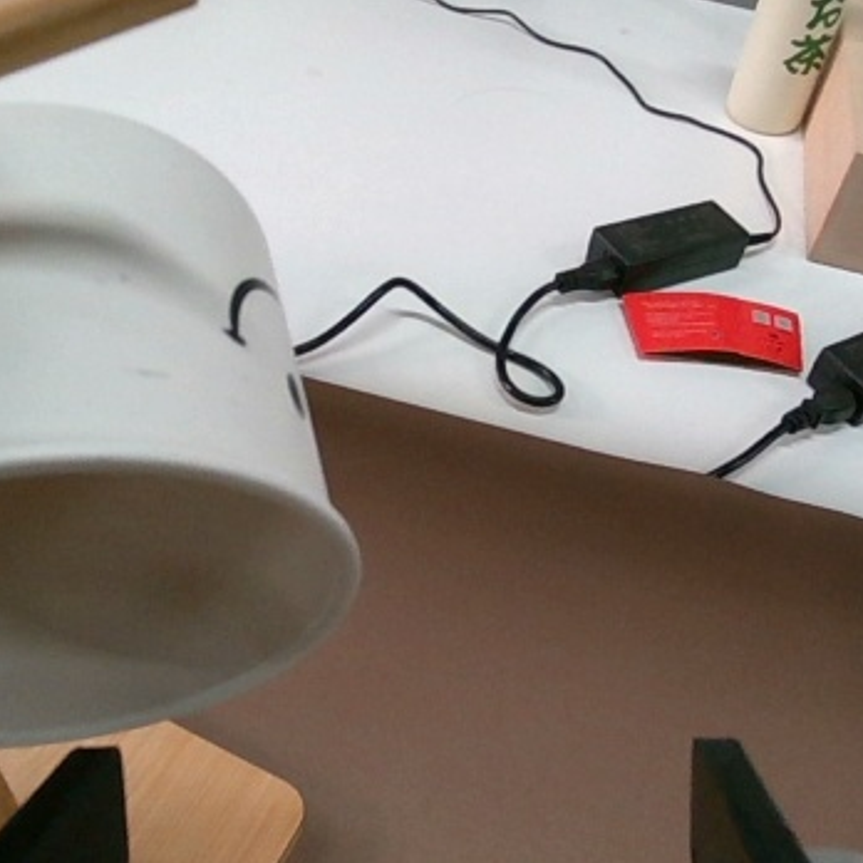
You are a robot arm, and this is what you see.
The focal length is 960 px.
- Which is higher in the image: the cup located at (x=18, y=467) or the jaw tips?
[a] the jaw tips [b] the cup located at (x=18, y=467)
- b
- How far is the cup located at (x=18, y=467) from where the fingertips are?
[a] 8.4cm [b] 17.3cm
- a
